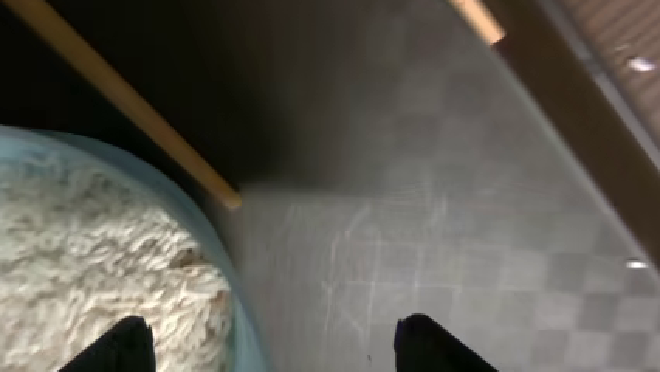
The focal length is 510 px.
camera to pixel (56,239) distance pls
Give it in m. Answer in a sentence.
Answer:
The distance from the camera to pixel (56,239) is 0.124 m.
Next, the distance between pixel (226,192) and pixel (6,273). Give it in m. Tell me briefly.
Answer:
Straight-line distance, pixel (226,192) to pixel (6,273): 0.062 m.
Distance of pixel (578,24) from the lens, in m? Answer in a sentence.
Answer:
The picture puts pixel (578,24) at a depth of 0.132 m.
How far apart, point to point, are pixel (394,169) and pixel (56,239), in m? Answer in a sentence.
Answer:
Between pixel (394,169) and pixel (56,239), the distance is 0.091 m.
